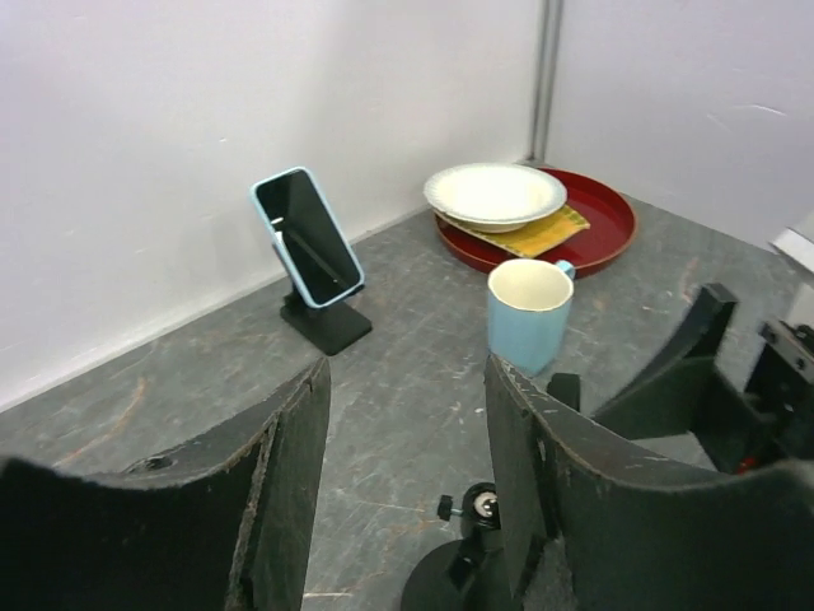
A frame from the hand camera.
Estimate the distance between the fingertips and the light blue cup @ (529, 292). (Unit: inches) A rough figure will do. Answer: 15 inches
